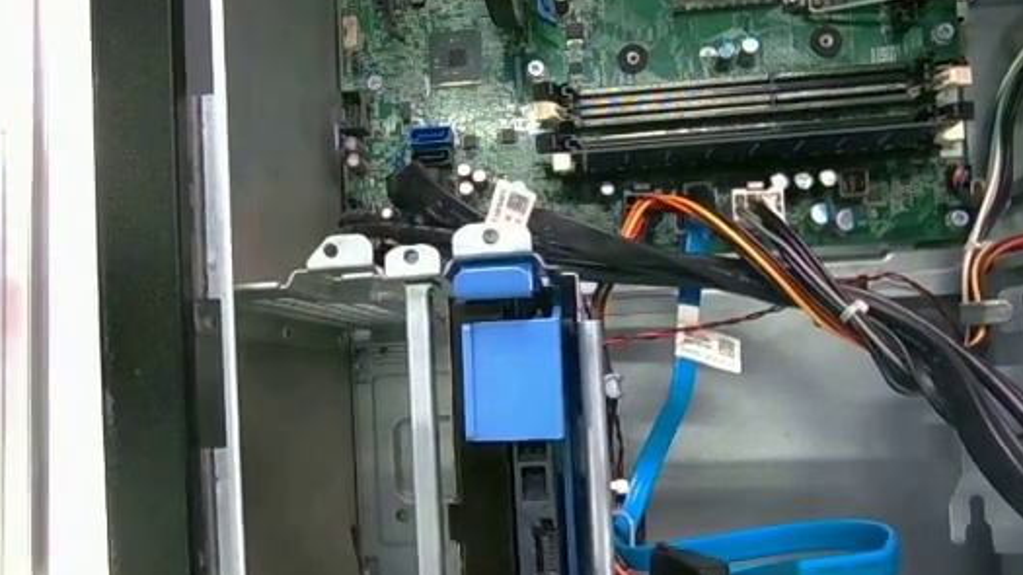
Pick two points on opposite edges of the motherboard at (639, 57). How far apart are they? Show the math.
Real size ~ 24.7 cm
Opposite edges: (343, 57), (963, 57)
Size in pixels = 963 - 343 = 620 px
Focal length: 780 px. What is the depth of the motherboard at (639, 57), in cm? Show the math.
Distance from the camera = focal length * real size / size in pixels = 780 * 24.7 / 620 = 31.1 cm
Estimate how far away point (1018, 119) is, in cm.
30.0
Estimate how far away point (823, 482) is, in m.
0.316
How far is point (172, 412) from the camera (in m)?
0.161
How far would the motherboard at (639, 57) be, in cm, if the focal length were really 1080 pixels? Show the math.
Distance from the camera = focal length * real size / size in pixels = 1080 * 24.7 / 620 = 43.0 cm
